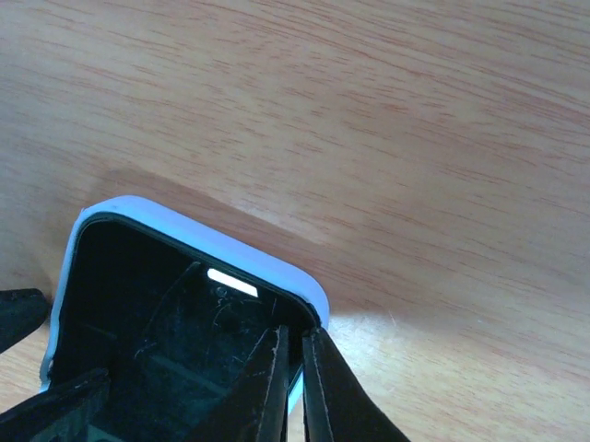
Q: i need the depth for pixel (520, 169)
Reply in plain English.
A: Close to 8.5 cm.
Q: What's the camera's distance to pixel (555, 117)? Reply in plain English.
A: The camera is 8.0 cm from pixel (555, 117).
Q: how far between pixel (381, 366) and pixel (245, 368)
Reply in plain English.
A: My estimate is 5.5 cm.
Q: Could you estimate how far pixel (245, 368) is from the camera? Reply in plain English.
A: Its depth is about 6.9 cm.
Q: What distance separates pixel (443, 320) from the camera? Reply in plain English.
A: Maybe 10.0 cm.
